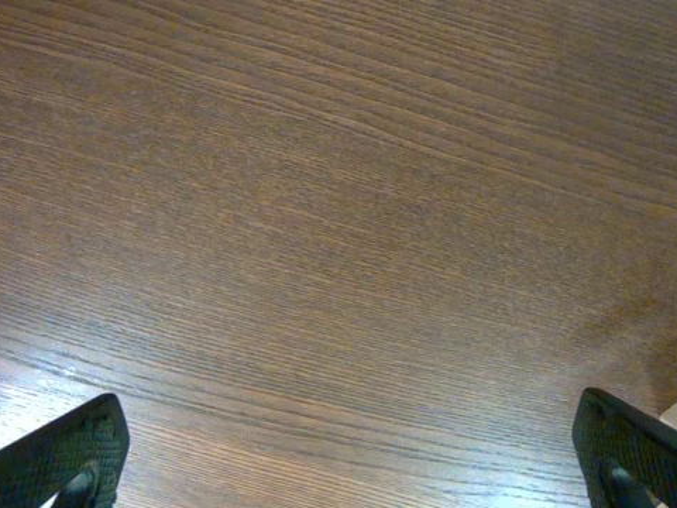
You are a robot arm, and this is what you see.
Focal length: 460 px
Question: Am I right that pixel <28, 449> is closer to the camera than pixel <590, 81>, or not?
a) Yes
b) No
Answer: a) Yes

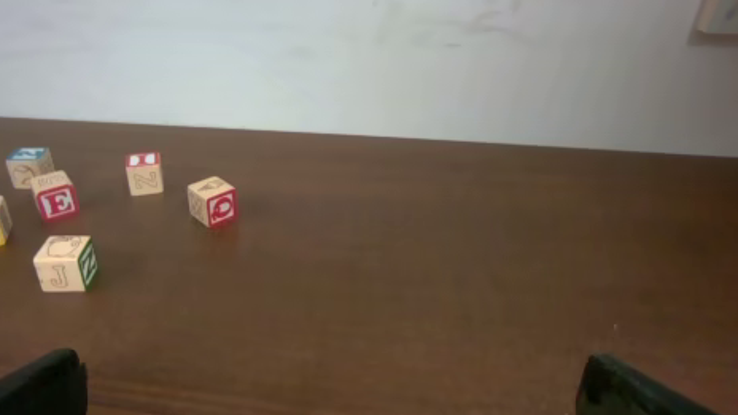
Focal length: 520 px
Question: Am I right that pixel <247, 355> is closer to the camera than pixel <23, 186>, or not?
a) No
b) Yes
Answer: b) Yes

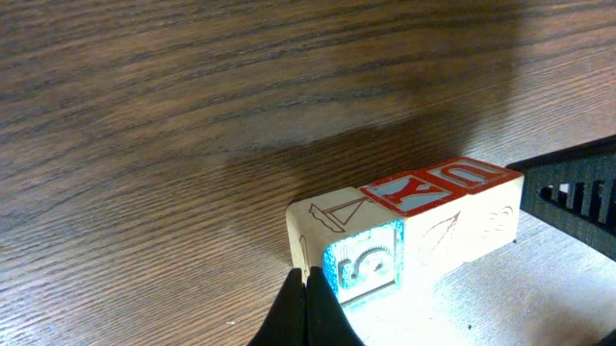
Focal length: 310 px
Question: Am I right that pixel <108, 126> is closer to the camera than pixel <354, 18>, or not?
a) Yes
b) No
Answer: a) Yes

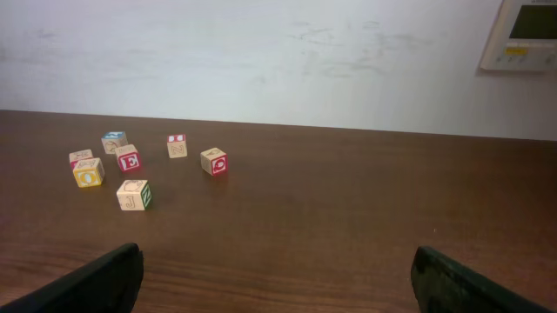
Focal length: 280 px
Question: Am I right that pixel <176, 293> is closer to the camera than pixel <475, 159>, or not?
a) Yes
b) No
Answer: a) Yes

